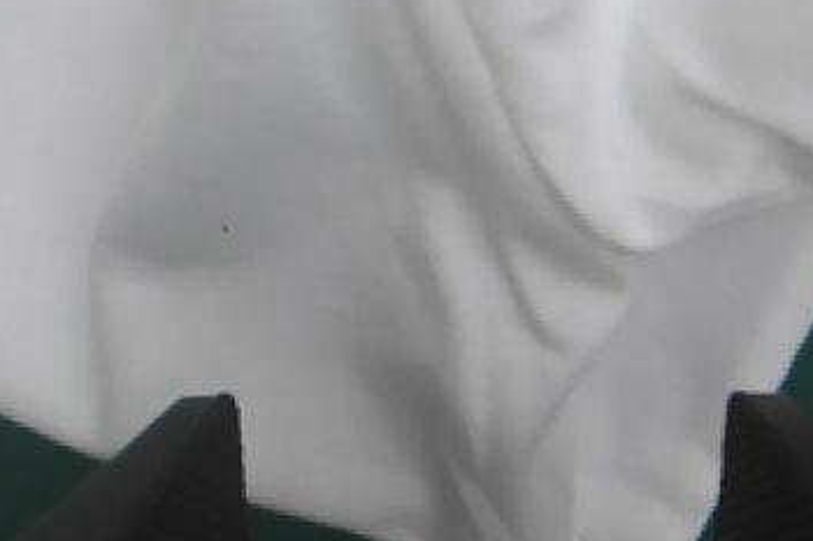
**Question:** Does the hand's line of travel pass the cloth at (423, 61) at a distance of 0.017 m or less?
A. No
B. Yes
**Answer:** A. No

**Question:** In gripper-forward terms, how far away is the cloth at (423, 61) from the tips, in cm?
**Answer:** 1.5 cm

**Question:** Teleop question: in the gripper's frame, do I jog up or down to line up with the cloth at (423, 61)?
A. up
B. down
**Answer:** A. up

